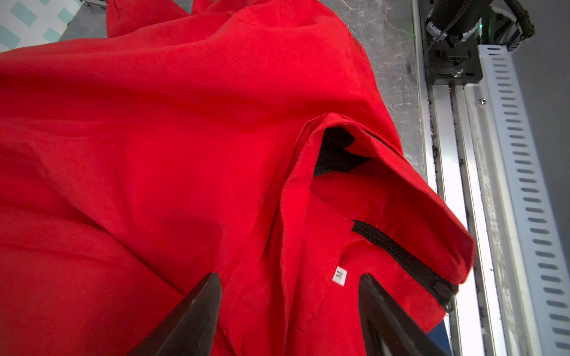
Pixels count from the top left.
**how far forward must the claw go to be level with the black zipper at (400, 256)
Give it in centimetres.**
~6.3cm

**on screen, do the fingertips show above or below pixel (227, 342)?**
above

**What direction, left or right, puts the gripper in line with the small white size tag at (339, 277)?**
right

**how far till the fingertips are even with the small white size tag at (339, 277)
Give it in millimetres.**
~51mm

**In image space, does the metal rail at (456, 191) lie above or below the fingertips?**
above

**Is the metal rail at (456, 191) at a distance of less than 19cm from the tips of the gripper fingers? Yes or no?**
no

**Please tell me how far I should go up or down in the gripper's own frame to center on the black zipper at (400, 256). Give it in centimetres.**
down 5.2cm

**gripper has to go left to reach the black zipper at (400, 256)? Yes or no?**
no

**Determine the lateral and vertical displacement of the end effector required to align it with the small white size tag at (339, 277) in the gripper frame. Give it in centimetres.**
right 4.4cm, down 6.2cm

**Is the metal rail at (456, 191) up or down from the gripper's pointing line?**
down

